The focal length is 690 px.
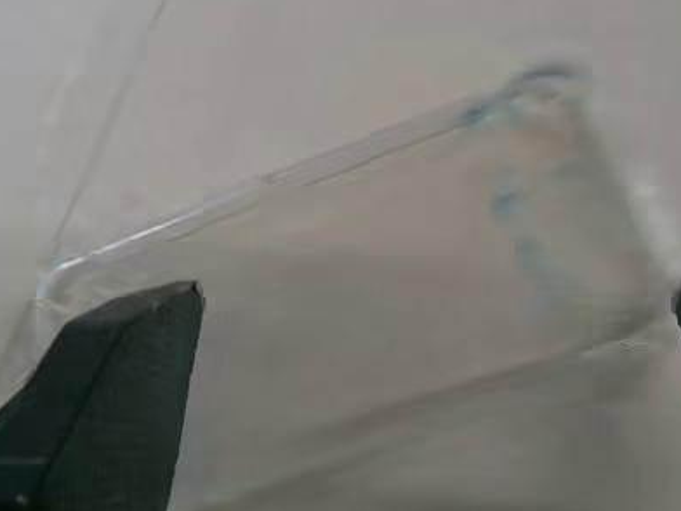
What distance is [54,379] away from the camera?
68mm

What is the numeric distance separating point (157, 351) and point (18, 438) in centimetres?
2.4

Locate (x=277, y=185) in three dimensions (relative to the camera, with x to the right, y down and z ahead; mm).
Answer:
(-12, -13, 133)

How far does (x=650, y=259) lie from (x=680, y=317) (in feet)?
0.05

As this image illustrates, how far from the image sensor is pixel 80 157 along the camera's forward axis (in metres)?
0.15

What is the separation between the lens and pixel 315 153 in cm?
13.2

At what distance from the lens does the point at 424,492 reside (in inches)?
3.91

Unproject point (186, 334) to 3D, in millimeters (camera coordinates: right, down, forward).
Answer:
(-21, 11, 96)

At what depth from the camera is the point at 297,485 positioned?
103mm

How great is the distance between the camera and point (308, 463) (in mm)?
104

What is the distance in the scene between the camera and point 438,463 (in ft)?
0.33

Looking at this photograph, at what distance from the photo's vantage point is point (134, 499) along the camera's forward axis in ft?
0.24

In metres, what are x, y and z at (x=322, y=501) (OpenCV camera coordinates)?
(-0.003, 0.037, 0.101)

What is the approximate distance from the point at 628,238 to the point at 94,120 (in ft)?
0.38

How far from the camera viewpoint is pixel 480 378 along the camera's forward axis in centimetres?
10.6
